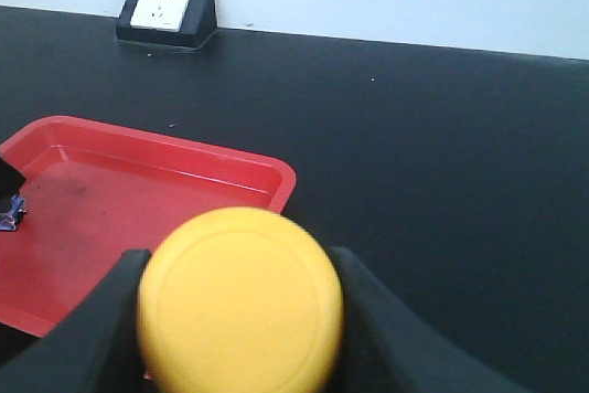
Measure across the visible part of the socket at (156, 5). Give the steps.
Real size: about 8.7 cm
Edge pixels: (136, 3), (186, 9)
Size in pixels = sqrt((186 - 136)^2 + (9 - 3)^2) = 50 px
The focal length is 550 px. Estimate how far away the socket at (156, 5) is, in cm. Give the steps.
Depth = focal length * real size / size in pixels = 550 * 8.7 / 50 = 95.7 cm
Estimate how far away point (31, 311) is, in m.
0.461
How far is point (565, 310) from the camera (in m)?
0.436
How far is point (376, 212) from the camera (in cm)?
53.9
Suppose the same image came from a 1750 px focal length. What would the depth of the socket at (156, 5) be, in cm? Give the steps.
Depth = focal length * real size / size in pixels = 1750 * 8.7 / 50 = 304.5 cm
